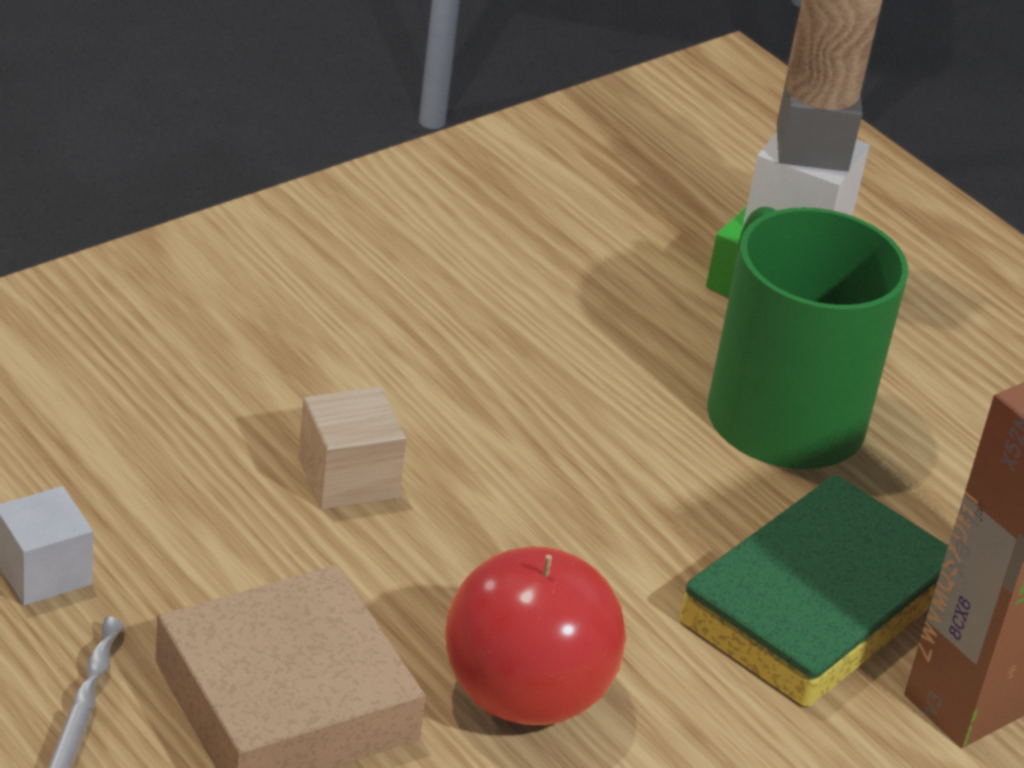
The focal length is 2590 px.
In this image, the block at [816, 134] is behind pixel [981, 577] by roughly 22.4 centimetres.
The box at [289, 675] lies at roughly 106.3 centimetres from the camera.
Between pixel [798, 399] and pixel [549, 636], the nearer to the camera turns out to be pixel [549, 636].
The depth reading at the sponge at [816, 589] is 114.6 centimetres.
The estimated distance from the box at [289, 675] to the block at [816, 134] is 41.4 centimetres.
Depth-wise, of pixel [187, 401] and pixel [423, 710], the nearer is pixel [423, 710].
